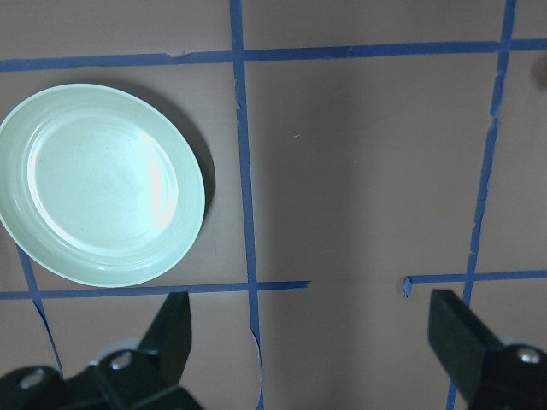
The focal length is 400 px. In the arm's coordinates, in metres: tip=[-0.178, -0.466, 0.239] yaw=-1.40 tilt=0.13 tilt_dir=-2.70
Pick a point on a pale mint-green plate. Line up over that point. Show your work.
Pale mint-green plate: pixel (103, 196)
Going straight down, the gripper lands at: (288, 162)
Gap right in the image ≈ -0.182 m
Gap up in the image ≈ -0.028 m
Image right, in the arm's axes = (cos(yaw), sin(yaw)) = (cos(-1.40), sin(-1.40)) = (0.170, -0.985)
Image up, in the arm's axes = (-sin(yaw), cos(yaw)) = (0.985, 0.170)
Move = gap right * image right + gap up * image up = -0.182 * (0.170, -0.985) + (-0.028) * (0.985, 0.170) = (-0.059, 0.175) m
Target = tip + move = (-0.178, -0.466) + (-0.059, 0.175) = (-0.237, -0.291) m
Length of the move = sqrt((-0.059)^2 + 0.175^2) = 0.185 m
Lined up before moving (within 0.02 m)? 0.185 >= 0.02, so no
